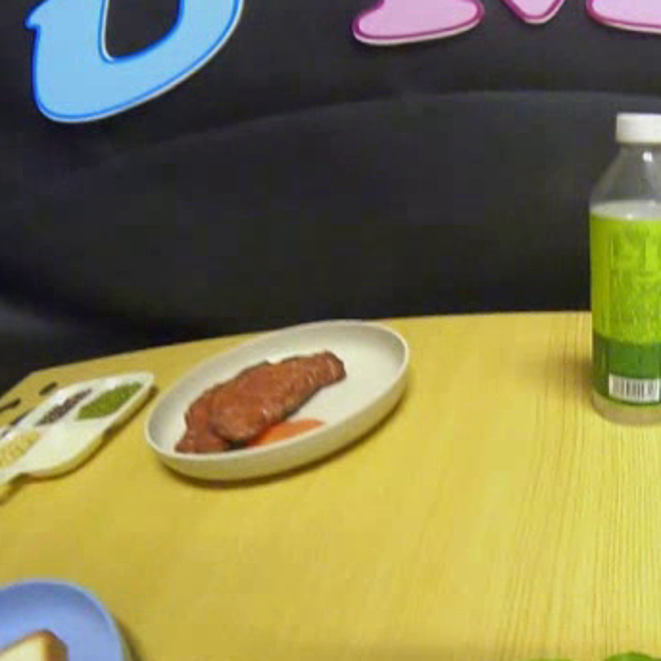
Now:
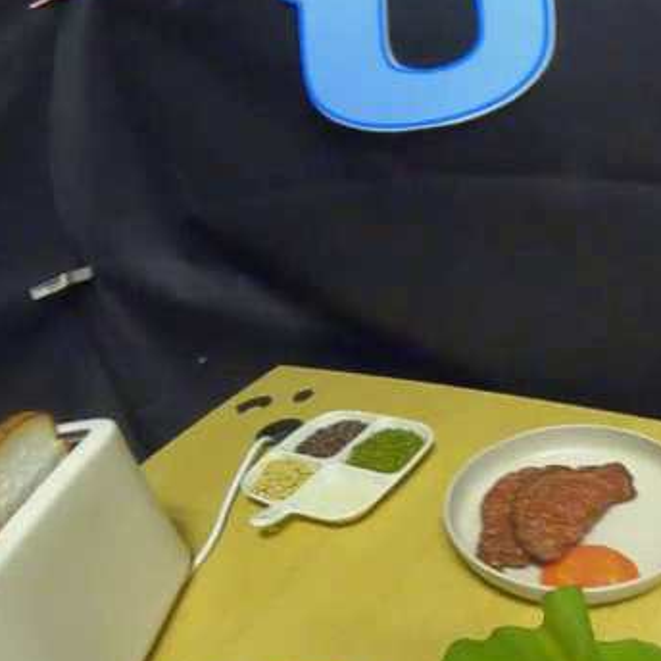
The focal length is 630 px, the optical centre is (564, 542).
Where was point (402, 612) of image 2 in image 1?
[111, 529]
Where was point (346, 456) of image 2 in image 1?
[73, 415]
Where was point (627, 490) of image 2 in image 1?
[334, 372]
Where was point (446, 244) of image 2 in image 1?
[155, 206]
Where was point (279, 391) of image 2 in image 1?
[28, 391]
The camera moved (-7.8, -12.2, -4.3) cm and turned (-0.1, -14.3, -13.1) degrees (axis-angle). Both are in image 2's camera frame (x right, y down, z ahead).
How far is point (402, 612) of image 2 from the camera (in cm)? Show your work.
In image 1: (111, 529)
Lens distortion: too large to triangulate
Depth: about 42.5 cm
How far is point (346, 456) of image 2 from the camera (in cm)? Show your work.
In image 1: (73, 415)
Lens distortion: too large to triangulate
Depth: about 55.8 cm
